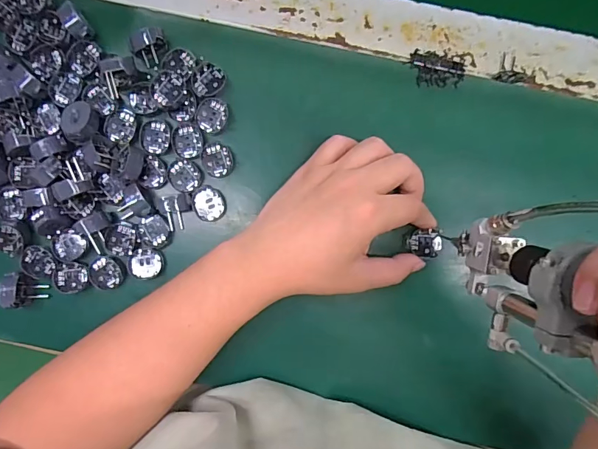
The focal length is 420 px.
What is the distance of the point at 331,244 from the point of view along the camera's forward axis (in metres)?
0.286

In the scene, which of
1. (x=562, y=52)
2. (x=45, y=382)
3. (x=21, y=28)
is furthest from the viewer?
(x=562, y=52)

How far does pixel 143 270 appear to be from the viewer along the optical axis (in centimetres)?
33.2

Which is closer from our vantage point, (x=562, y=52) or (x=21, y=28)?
(x=21, y=28)

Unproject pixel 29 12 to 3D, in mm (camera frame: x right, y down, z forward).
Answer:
(-215, -169, 316)

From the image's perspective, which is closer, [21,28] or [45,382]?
[45,382]

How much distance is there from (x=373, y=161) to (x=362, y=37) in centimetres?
11.2

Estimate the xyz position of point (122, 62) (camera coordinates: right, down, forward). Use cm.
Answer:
(-13.2, -12.0, 29.9)

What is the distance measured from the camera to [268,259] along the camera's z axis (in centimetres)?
29.2

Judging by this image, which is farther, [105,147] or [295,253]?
[105,147]

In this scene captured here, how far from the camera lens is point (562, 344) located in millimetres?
214

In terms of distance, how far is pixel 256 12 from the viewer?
0.340m

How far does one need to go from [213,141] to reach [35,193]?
0.148m

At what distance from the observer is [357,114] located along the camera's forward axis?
0.348 m

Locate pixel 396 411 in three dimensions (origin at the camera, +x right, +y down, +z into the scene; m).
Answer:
(0.081, 0.158, 0.363)

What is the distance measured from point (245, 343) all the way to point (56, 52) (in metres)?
0.278

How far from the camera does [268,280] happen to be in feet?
0.962

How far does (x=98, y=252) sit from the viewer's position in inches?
12.96

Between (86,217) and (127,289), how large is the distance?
67mm

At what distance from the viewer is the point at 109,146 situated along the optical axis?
12.88 inches

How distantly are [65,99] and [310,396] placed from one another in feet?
1.021

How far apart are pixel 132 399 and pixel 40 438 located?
6.6 cm

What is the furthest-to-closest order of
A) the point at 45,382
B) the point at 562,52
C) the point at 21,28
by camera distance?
the point at 562,52 → the point at 21,28 → the point at 45,382
